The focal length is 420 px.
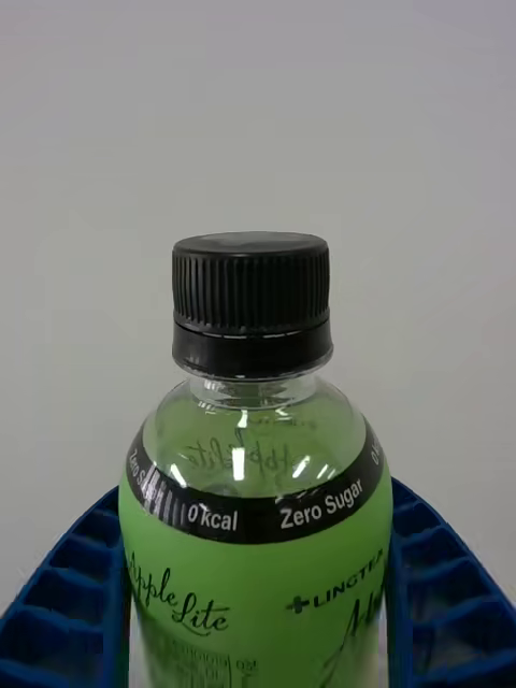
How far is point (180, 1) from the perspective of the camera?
274mm

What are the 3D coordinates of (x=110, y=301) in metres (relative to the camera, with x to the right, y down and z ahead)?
(-0.105, -0.031, 0.304)

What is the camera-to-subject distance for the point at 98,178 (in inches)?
11.54

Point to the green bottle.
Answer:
[256,515]

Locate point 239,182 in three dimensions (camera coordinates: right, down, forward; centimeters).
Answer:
(-1.2, -11.2, 28.9)

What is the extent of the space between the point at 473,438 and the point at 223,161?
0.866 feet

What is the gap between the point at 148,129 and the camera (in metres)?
0.29

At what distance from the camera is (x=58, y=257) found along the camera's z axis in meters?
0.30

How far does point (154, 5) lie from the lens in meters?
0.28

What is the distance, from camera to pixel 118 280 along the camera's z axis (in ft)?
0.99

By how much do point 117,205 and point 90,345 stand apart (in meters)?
0.10

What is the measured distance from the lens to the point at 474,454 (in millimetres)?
303

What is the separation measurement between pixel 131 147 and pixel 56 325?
5.40 inches

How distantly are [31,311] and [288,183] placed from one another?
20.6cm

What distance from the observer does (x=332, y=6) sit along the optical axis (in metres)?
0.27
